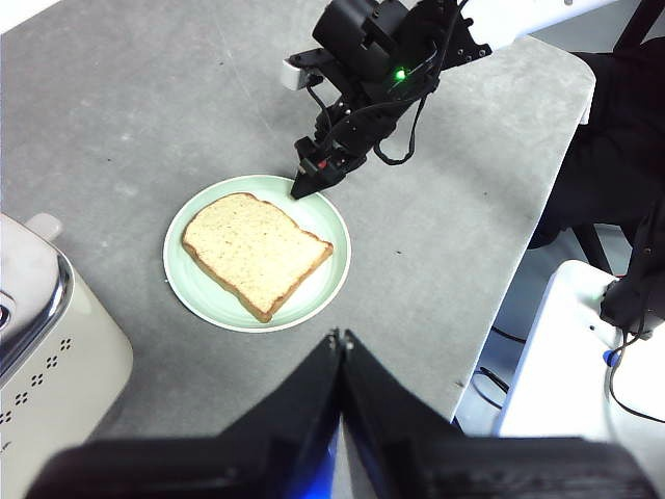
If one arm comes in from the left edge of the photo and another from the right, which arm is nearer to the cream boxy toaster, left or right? Left.
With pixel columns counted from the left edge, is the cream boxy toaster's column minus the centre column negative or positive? Negative.
